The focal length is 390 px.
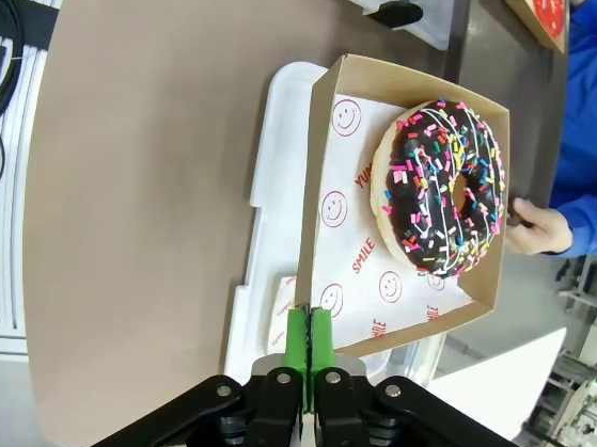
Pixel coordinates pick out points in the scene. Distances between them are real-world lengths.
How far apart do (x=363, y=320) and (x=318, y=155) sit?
0.081 m

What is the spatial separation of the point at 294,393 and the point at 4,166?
52.8cm

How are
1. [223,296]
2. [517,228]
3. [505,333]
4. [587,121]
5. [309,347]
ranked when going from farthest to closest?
[505,333], [587,121], [223,296], [517,228], [309,347]

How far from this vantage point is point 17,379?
1.050 m

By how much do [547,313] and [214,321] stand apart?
4174 mm

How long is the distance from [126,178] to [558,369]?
534.1 cm

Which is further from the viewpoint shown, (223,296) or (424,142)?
(223,296)

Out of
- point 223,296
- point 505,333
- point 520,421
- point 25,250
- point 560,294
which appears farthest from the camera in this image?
point 560,294

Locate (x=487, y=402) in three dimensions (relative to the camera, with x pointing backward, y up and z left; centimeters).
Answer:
(-108.9, -59.5, -62.8)

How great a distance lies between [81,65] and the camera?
0.331 meters

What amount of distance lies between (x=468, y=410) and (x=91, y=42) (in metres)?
1.255

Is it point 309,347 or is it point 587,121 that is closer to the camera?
point 309,347

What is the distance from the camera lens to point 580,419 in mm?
3627

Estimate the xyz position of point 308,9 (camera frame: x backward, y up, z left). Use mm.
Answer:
(-443, 273, -12)

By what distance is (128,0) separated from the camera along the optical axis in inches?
13.25

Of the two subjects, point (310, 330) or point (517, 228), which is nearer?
point (310, 330)

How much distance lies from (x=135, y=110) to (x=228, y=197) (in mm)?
148

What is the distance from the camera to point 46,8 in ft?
1.270

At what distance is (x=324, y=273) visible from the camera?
170 mm

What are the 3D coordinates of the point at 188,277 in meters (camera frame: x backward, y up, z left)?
(-0.447, -0.065, 0.131)

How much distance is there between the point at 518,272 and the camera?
9.252ft

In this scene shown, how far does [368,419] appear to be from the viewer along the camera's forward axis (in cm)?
9.6

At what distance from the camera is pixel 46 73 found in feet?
1.030
